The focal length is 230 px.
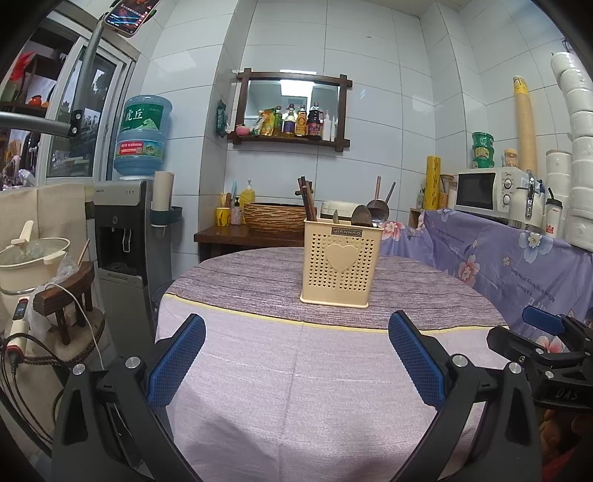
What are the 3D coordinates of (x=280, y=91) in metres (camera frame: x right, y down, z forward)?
(-0.111, -1.062, 1.267)

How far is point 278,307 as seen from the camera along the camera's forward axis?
39.9 cm

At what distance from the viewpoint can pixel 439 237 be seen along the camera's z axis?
1.091m

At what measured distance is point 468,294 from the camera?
46.9 cm

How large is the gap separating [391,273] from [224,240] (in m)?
0.731

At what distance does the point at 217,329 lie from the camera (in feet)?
1.009

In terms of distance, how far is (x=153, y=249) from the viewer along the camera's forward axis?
0.887 meters

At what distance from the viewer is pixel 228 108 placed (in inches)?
46.56

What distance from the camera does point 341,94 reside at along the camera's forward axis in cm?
124.4

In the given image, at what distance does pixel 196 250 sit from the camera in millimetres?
1078

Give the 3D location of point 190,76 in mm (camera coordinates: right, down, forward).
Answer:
(-572, -927, 857)

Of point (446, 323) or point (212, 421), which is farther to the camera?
point (446, 323)

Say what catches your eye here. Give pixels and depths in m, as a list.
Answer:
- table (297,389): 0.211 m
- ladle (378,211): 0.403 m

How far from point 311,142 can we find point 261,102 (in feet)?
1.531

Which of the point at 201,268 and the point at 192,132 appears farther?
the point at 192,132

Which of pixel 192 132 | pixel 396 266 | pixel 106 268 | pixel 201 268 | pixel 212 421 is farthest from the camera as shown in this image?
pixel 192 132

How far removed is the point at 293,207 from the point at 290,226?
8.9cm

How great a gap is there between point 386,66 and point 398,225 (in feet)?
4.205
